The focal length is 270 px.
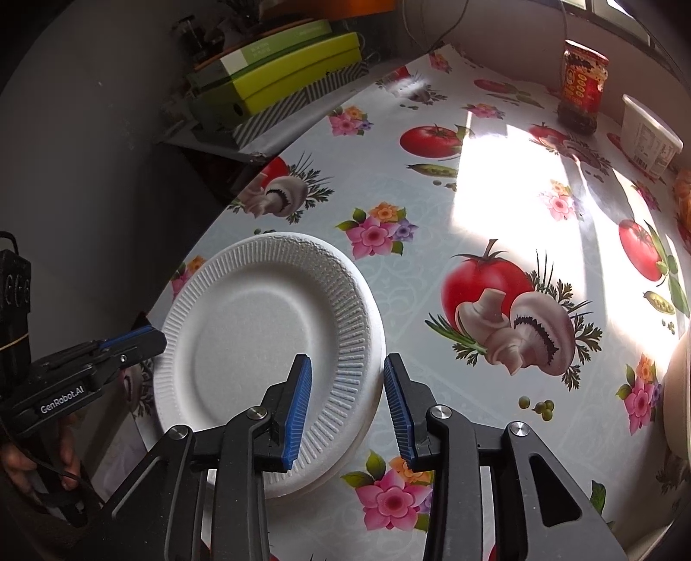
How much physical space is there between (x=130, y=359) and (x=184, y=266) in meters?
0.13

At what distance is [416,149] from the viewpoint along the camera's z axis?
234 millimetres

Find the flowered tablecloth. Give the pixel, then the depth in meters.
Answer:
(497,207), 0.180 meters

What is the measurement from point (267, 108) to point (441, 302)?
1.260 feet

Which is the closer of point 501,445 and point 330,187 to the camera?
point 501,445

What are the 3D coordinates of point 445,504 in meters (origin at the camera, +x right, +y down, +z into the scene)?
(0.022, 0.047, 0.042)

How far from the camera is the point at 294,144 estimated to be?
26.0 cm

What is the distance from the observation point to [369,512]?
11.1cm

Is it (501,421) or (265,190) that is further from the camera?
(265,190)

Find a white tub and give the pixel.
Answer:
(648, 138)

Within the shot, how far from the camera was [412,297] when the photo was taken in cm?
16.6

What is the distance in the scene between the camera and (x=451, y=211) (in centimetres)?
18.9

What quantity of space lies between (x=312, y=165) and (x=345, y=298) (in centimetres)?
18.4

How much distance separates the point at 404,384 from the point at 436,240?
0.395 ft

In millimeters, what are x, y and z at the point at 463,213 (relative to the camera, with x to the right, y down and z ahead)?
(92, -62, 185)

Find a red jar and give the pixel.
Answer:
[582, 89]

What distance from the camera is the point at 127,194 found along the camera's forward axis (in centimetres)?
65.0

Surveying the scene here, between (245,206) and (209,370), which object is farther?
(245,206)

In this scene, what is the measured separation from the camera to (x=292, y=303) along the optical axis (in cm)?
16.4

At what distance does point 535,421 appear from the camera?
0.360 ft
